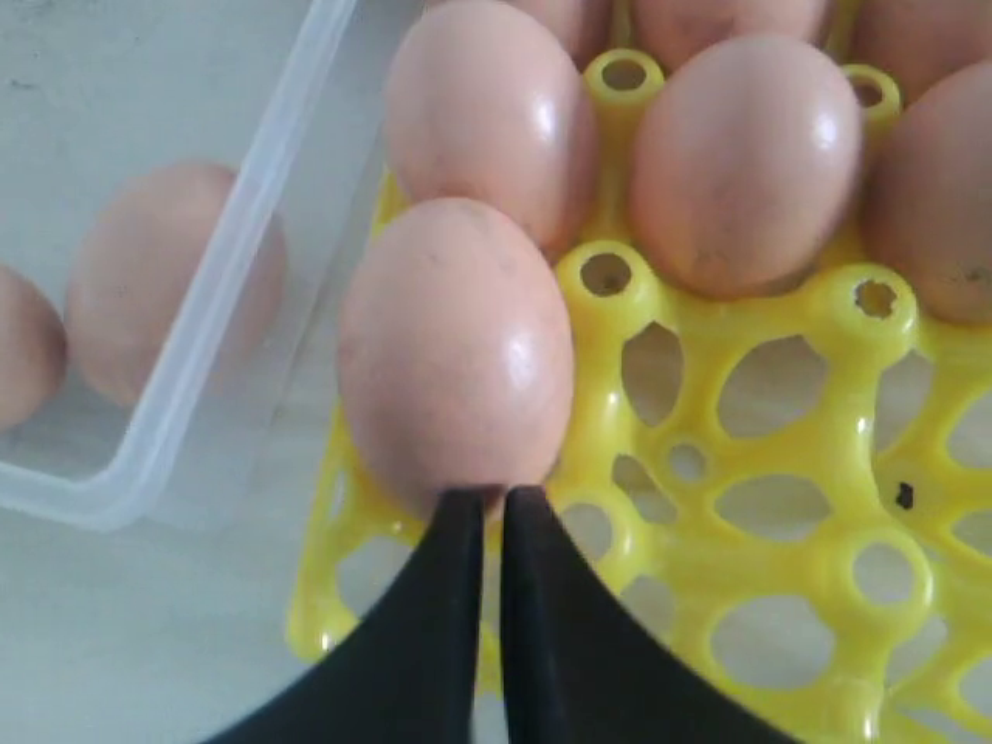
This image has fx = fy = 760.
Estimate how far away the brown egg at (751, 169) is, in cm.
14.2
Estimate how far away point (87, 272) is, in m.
0.170
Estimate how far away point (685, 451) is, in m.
0.163
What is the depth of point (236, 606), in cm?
17.4
